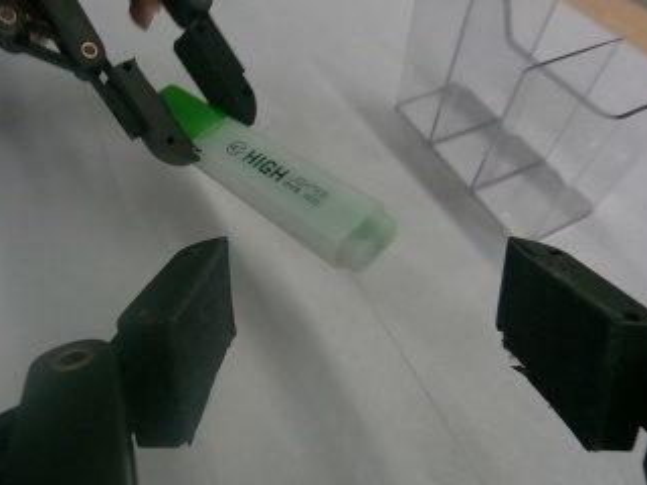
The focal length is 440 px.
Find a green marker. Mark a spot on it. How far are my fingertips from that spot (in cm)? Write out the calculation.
Where the fingertips would meet: at (361, 267), depth ≈ 11.2 cm
Green marker: at (322, 211), depth ≈ 14.4 cm
Ahead = object depth - fingertip depth = 14.4 - 11.2 = 3.2 cm
Right of the fingertips ≈ -1.0 cm
Down from the fingertips ≈ -1.7 cm
Total distance = √(ahead² + right² + down²) = √(3.2² + (-1.0)² + (-1.7)²) = 3.8 cm
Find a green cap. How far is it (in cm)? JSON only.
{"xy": [201, 118], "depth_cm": 17.1}
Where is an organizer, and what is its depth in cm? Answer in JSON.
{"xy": [548, 83], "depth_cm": 17.5}
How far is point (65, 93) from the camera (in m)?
0.287
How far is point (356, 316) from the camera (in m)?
0.207
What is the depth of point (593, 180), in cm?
20.1
